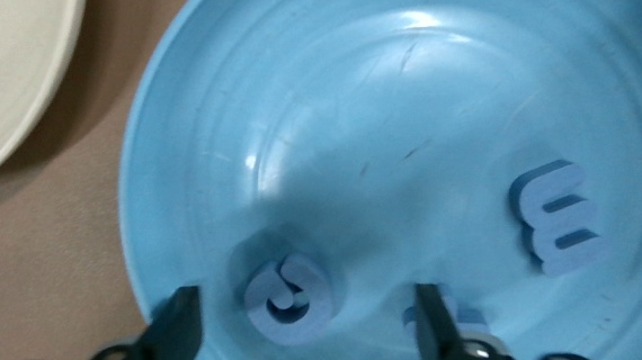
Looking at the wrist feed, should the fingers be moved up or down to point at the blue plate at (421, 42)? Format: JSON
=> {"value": "up"}
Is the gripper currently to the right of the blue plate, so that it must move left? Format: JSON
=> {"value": false}
